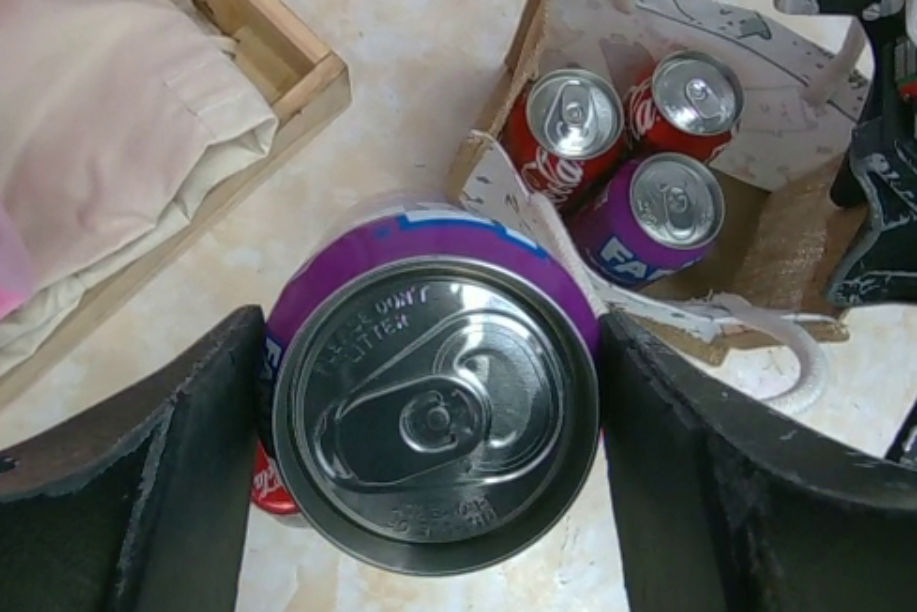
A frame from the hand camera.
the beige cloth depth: 0.42 m.
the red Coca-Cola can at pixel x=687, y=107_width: 0.06 m.
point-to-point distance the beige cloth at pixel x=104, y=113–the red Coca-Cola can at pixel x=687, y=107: 0.33 m.
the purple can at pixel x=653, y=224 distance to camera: 0.38 m.
